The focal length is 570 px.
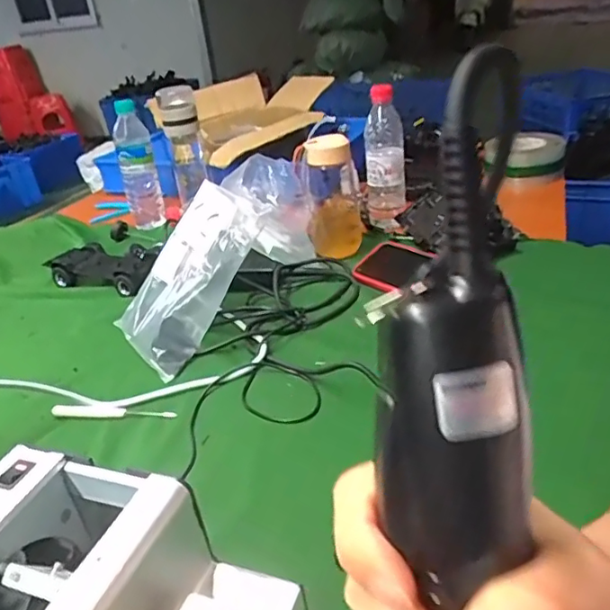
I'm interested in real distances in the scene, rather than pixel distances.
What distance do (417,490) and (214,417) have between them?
0.425 metres

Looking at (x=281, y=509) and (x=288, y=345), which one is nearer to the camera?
(x=281, y=509)

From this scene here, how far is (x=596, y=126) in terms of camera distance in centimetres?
166.2

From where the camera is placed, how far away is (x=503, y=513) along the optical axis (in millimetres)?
158

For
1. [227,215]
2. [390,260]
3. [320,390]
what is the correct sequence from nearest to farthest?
[320,390], [227,215], [390,260]

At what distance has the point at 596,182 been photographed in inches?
61.00

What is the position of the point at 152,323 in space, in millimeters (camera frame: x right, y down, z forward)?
(-178, 21, 661)

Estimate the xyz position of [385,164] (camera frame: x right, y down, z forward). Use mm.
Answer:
(129, -225, 905)

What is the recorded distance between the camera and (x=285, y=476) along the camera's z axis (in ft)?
1.738

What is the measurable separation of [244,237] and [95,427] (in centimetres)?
25.6

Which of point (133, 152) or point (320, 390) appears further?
point (133, 152)

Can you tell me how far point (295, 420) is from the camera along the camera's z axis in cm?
55.5

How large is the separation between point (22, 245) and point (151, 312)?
52.9cm

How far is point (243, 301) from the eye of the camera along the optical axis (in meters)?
0.784

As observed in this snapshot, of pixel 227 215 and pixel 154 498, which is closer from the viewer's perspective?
pixel 154 498

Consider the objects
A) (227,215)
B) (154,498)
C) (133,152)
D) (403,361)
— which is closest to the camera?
(403,361)

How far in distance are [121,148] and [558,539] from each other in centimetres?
101.1

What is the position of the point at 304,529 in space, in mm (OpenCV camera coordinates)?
(0, 205, 518)

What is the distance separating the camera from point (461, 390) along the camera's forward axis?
0.467ft

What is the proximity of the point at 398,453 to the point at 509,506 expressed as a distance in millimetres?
35

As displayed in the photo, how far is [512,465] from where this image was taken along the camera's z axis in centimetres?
15.7

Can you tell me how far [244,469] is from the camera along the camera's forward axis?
533mm
